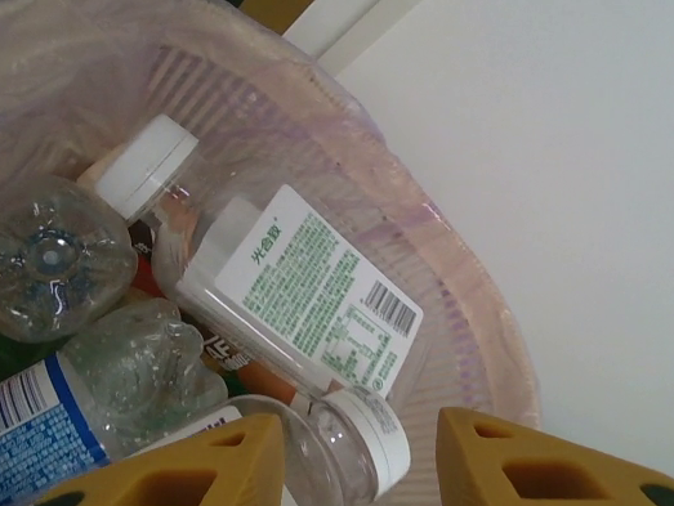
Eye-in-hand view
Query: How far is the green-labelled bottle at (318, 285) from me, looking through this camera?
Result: About 8.4 in
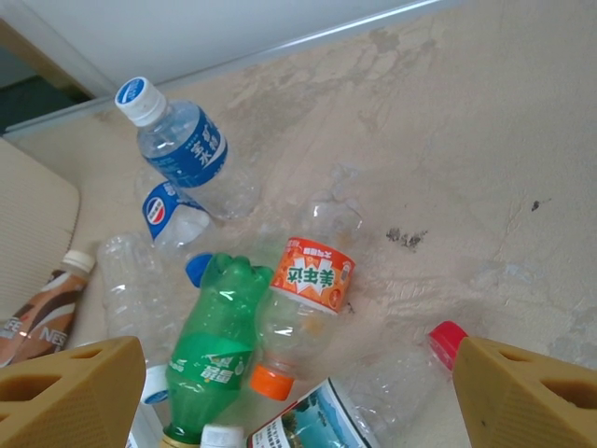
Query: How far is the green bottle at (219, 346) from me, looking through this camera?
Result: About 10.9 in
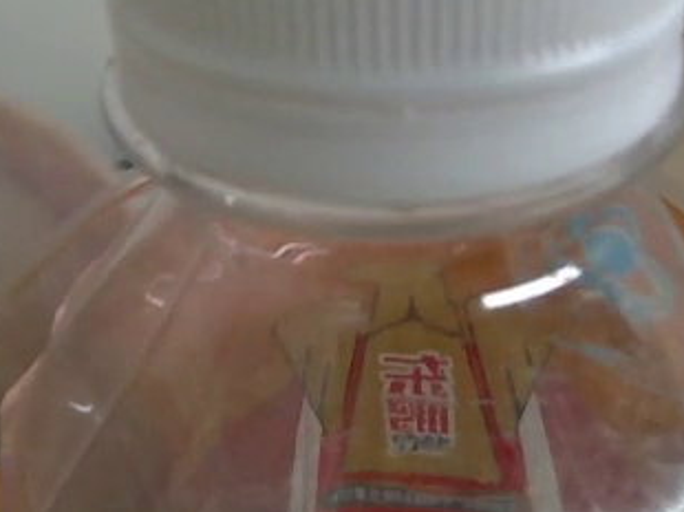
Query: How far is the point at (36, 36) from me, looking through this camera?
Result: About 24.2 in
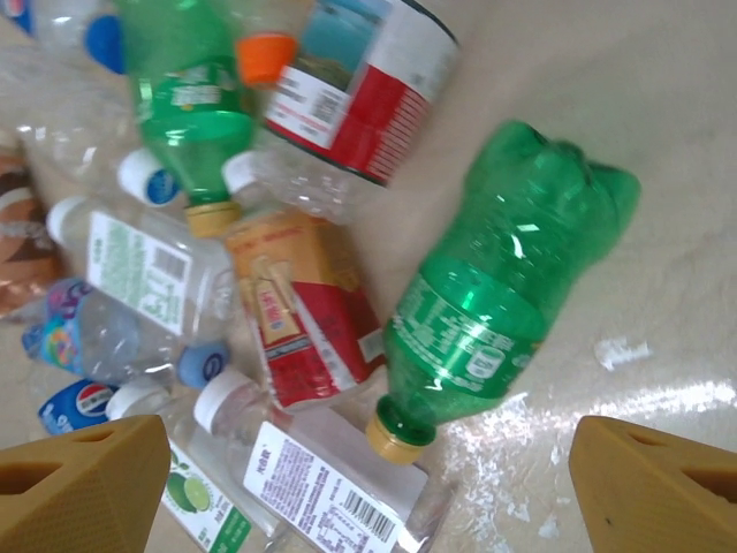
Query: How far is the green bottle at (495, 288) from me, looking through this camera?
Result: About 6.5 in
